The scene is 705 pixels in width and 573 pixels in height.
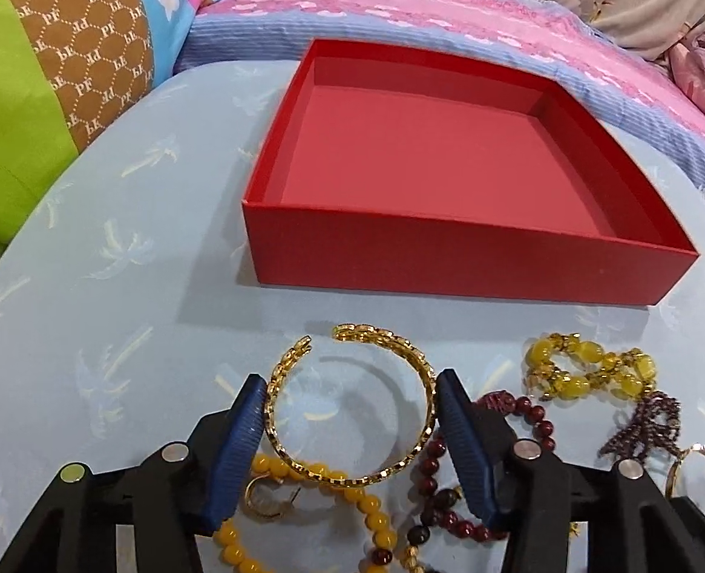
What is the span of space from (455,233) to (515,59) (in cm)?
39.0

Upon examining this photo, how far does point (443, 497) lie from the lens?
0.364ft

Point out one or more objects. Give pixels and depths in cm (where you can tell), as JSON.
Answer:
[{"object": "red box", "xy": [469, 264], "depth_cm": 15.3}, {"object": "gold open cuff bangle", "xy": [385, 340]}, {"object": "gold hoop earring", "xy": [267, 497]}]

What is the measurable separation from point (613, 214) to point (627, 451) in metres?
0.17

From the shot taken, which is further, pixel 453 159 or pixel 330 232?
pixel 453 159

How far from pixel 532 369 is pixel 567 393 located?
0.069ft

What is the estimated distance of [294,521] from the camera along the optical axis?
0.370 feet

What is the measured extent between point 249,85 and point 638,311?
37.0 centimetres

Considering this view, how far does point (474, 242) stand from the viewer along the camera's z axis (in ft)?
0.46

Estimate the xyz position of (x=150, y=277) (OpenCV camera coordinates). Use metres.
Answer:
(-0.102, -0.004, 0.169)

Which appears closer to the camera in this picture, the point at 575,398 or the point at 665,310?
the point at 575,398

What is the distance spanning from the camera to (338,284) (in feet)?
0.55

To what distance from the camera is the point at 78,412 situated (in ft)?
0.40

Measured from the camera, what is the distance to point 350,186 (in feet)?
0.72

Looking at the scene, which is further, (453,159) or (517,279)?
(453,159)

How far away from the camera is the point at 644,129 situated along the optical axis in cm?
37.6

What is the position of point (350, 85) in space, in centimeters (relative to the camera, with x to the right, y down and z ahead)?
(-0.2, -18.5, 30.8)

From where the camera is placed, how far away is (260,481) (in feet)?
0.39
